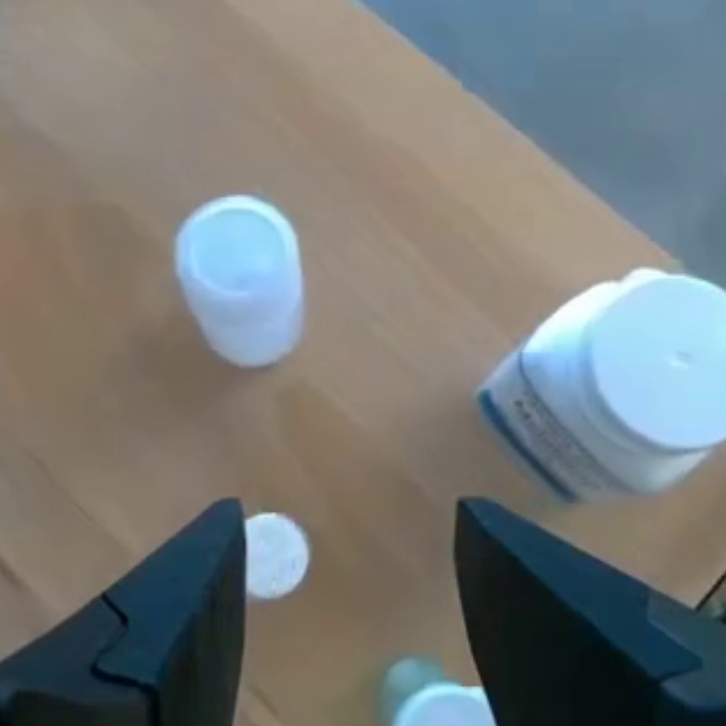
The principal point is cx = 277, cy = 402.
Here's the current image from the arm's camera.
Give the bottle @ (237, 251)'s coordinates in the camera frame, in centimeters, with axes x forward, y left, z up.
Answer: (18.9, 1.4, 3.8)
